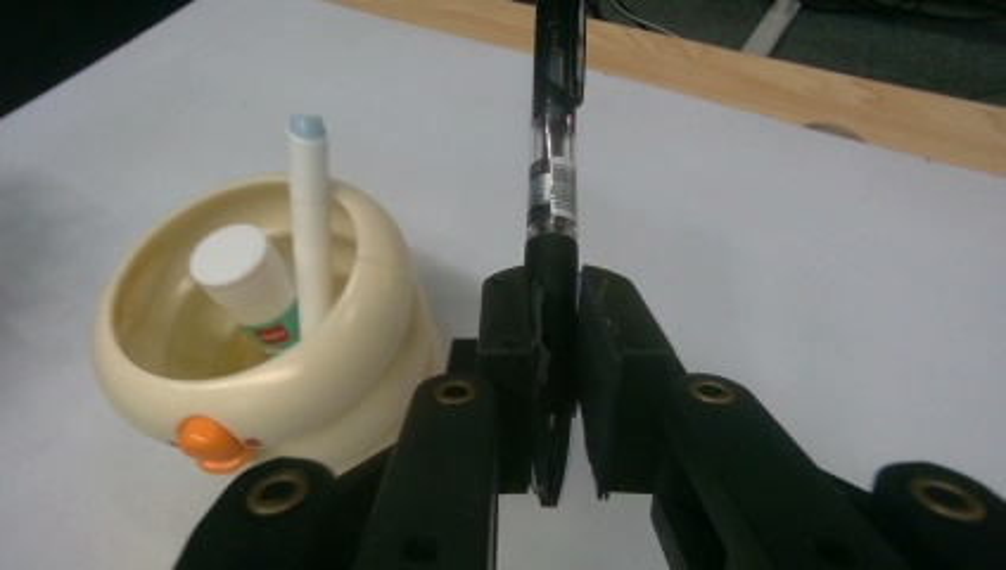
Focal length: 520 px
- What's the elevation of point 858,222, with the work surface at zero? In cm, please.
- 0.0 centimetres
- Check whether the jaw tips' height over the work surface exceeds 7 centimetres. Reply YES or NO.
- YES
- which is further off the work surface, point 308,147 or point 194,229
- point 308,147
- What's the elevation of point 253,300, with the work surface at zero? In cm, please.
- 8.8 centimetres
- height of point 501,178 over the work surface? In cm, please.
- 0.0 centimetres
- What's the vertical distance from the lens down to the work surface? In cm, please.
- 22.2 centimetres
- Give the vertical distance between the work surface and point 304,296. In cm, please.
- 7.9 centimetres
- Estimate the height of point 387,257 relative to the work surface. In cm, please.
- 9.4 centimetres
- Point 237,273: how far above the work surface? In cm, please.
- 9.9 centimetres
